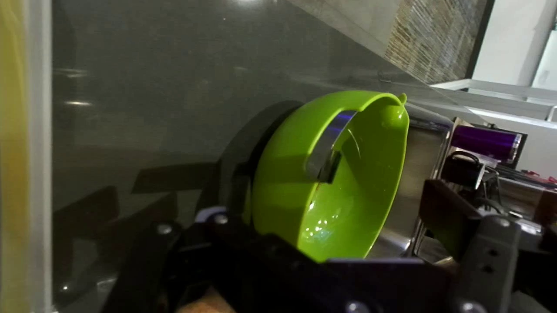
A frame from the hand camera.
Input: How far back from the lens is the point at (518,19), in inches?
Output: Close to 152.0 inches.
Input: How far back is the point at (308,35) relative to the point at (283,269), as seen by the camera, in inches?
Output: Around 8.6 inches deeper.
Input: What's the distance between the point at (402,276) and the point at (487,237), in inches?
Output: The distance is about 1.3 inches.
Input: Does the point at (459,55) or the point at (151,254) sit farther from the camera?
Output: My answer is the point at (459,55).
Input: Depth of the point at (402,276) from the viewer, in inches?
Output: Depth: 3.6 inches.
